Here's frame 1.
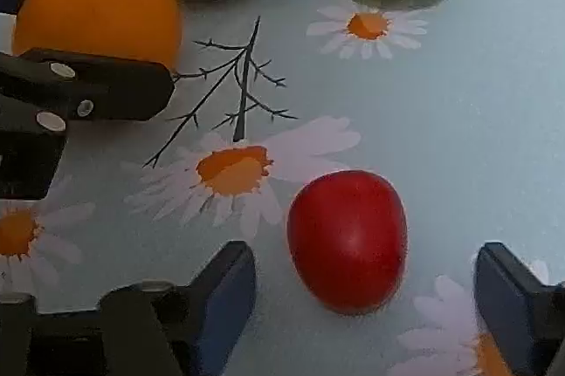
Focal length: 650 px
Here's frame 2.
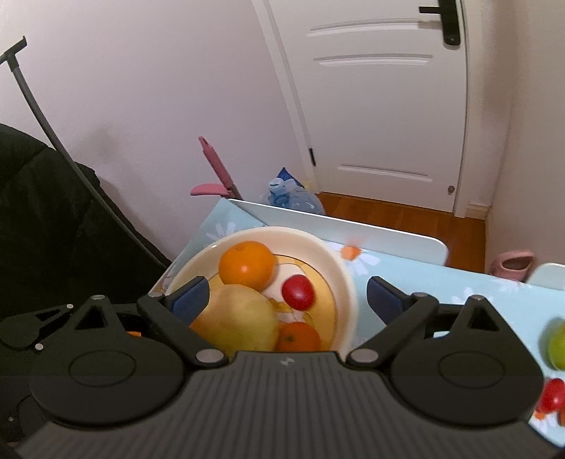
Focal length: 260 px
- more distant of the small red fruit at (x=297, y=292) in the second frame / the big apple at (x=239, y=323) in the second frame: the small red fruit
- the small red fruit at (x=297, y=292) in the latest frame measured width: 2.9 cm
